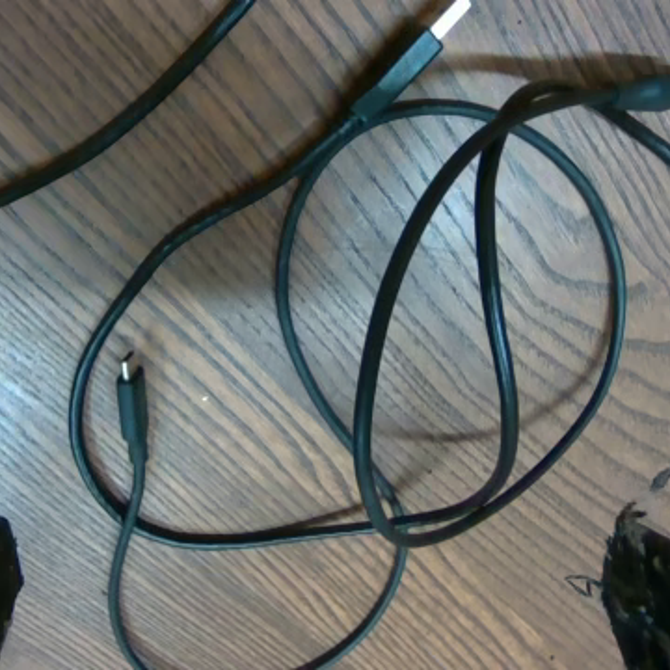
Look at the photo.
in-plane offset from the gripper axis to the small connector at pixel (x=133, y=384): 6 centimetres left and 3 centimetres down.
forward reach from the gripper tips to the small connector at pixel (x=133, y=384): 10 centimetres.
